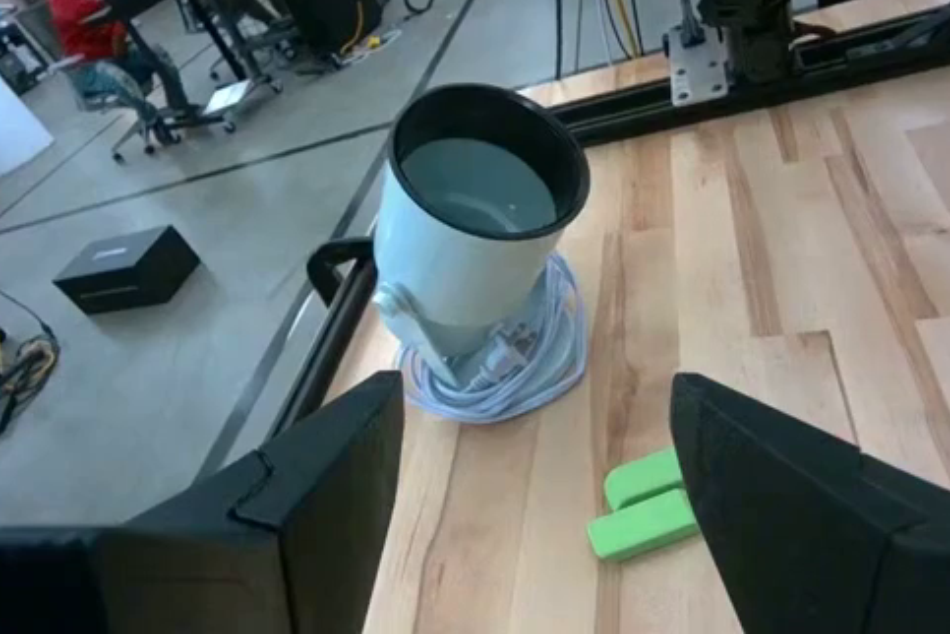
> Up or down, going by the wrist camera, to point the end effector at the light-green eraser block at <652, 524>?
down
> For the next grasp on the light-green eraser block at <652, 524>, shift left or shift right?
right
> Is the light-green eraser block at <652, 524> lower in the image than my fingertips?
yes
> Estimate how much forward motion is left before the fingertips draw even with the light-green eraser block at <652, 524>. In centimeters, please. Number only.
16.6
